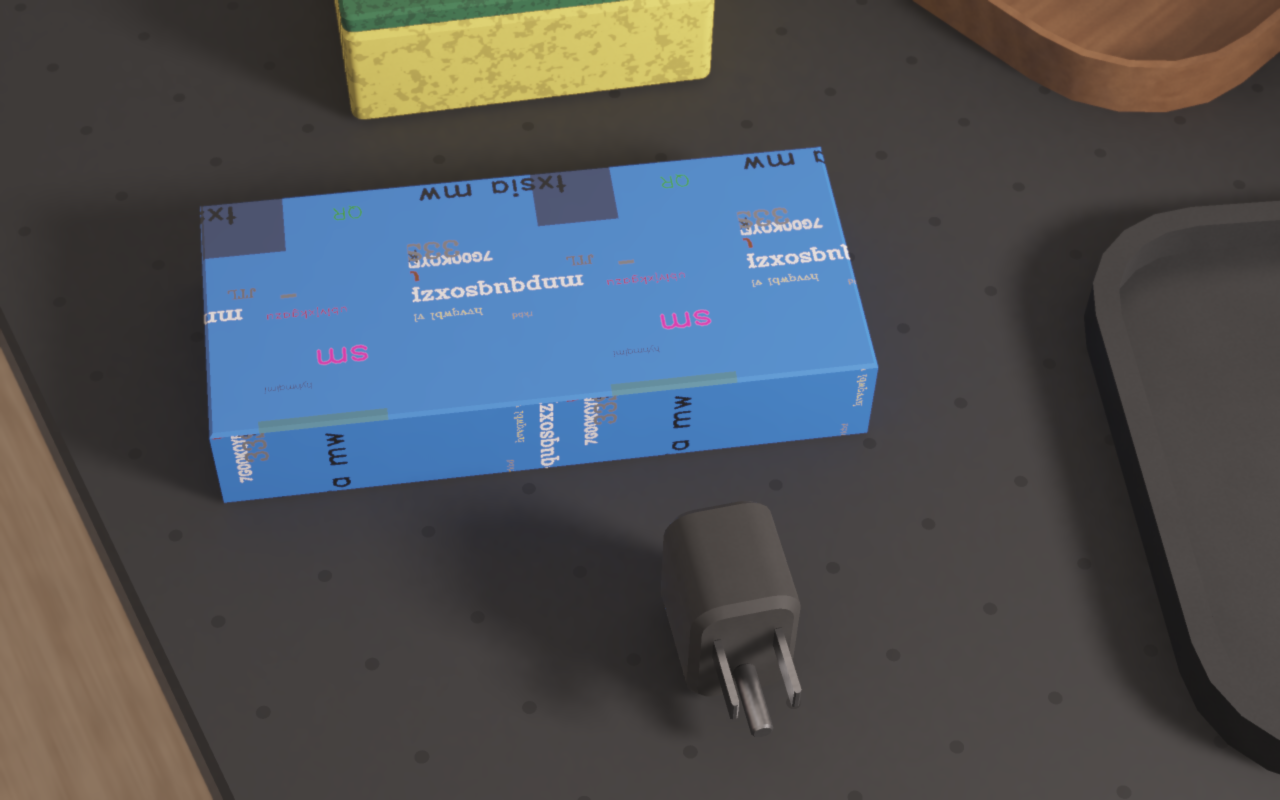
Question: Checking: how far is the charger at (731, 606) from my camera right now? Roughly is fine.
Answer: 449 mm

Question: Checking: how far is the box at (529, 323) from my camera right now? Roughly is fine.
Answer: 502 mm

Question: Checking: how far is the spot at (116, 590) from my camera right now? Roughly is fine.
Answer: 515 mm

Question: Checking: how far is the spot at (370, 359) from my camera right now? Roughly is fine.
Answer: 495 mm

Question: Checking: how far is the spot at (398, 563) from my camera right now? Roughly is fine.
Answer: 495 mm

Question: Checking: how far is the spot at (1173, 517) from my camera right now? Roughly is fine.
Answer: 491 mm

Question: How far away does the spot at (1101, 589) sit from the point where this was shot? Roughly is fine.
Answer: 494 mm

Question: Camera distance of the spot at (387, 429)? Roughly is fine.
Answer: 489 mm

